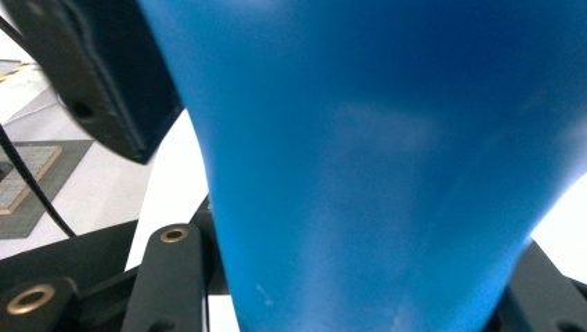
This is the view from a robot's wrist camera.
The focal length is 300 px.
**Question:** Looking at this photo, what's the depth of the point at [173, 210], in inches? Use a full sentence.
**Answer:** From where the picture was taken, the point at [173, 210] is about 12.2 inches away.

**Question:** Estimate how far from the lens the point at [535, 252] is. I need it in inches. Use a full sentence.
**Answer:** The estimated depth of the point at [535, 252] from the camera is 2.9 inches.

**Question:** what is distance of the point at [83, 298] to the camera
I need it in inches. Use a full sentence.
**Answer:** The picture puts the point at [83, 298] at a depth of 2.6 inches.

**Question:** hey which is further back, the point at [76, 148] or the point at [323, 94]
Use a full sentence.
**Answer:** Of the point at [76, 148] and the point at [323, 94], the camera is farther from the point at [76, 148].

